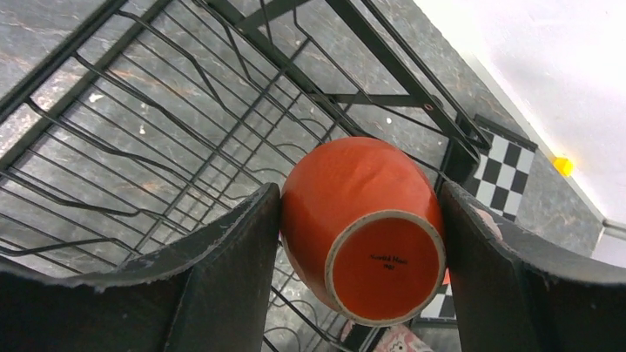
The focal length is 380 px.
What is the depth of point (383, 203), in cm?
11.1
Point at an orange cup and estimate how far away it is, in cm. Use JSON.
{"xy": [362, 220], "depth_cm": 10.7}
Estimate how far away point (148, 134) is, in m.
0.37
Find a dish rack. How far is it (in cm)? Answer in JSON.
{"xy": [165, 109], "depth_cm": 36.2}
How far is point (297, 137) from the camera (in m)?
0.42
